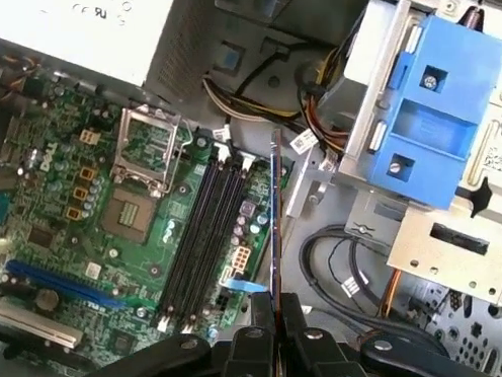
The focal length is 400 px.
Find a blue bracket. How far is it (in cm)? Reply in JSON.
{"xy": [443, 81], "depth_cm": 18.4}
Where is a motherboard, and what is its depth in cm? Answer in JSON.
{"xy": [121, 217], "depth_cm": 34.7}
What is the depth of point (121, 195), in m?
0.344
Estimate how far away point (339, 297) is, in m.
0.354
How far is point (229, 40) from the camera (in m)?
0.349
